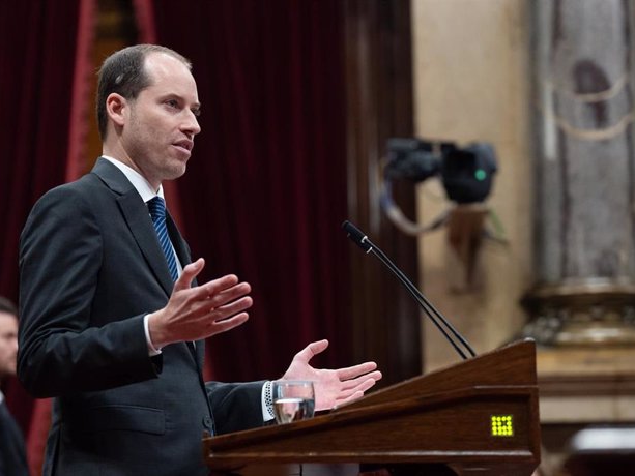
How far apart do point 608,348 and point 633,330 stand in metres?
0.15

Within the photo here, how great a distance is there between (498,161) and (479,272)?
1.71 ft

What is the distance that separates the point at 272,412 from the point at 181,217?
7.54 m

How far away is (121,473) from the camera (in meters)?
4.36

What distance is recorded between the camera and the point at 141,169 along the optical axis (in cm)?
493

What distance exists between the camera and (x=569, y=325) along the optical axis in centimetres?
1076

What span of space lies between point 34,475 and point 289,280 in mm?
1482

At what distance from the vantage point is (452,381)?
4109mm

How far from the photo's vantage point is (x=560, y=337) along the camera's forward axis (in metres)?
10.7

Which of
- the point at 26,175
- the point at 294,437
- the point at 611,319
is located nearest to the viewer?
the point at 294,437

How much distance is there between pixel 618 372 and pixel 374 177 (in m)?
2.29

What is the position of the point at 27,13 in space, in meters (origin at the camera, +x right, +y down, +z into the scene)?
(-1.39, -1.08, 12.73)

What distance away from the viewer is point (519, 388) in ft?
13.5

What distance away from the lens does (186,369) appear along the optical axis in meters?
4.64

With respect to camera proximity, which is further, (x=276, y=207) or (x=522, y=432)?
(x=276, y=207)

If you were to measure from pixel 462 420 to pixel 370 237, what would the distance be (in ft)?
26.4

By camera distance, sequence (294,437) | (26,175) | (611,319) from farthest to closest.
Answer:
(26,175) → (611,319) → (294,437)

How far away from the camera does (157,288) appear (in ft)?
15.2

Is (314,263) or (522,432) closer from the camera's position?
(522,432)

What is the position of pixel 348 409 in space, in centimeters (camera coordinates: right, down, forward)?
(5, 26, 408)

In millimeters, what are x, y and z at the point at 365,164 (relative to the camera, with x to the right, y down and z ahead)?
(222, -345, 12335)

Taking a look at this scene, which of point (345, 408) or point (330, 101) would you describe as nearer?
point (345, 408)

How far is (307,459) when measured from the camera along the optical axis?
156 inches
